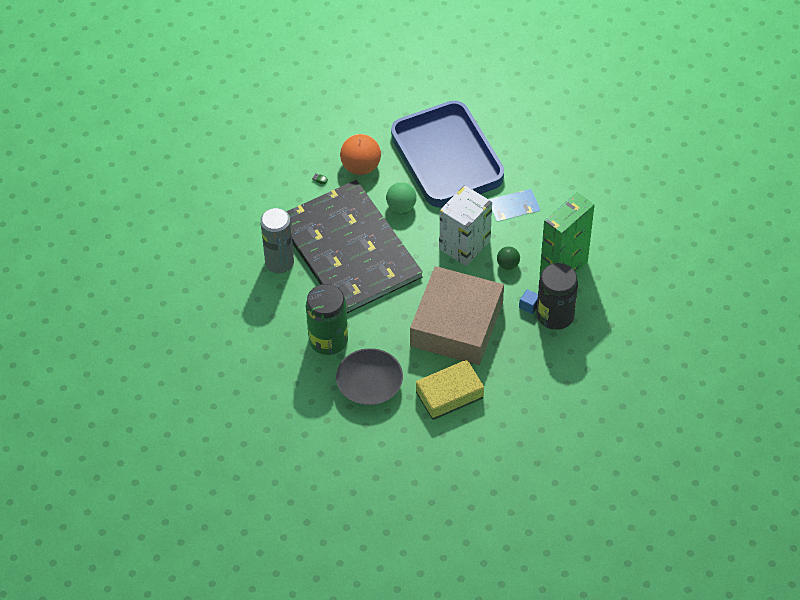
Distance between the ball seen at (401, 197) and the card seen at (514, 205) please
A: 0.14 m
B: 0.06 m
C: 0.09 m
D: 0.22 m
D
Ignore everything else; how wide is the jar seen at (327, 319)?
A: 0.03 m
B: 0.07 m
C: 0.01 m
D: 0.15 m
B
Find the distance between the block seen at (528, 301) and the jar seen at (327, 319).
A: 0.38 m
B: 0.74 m
A
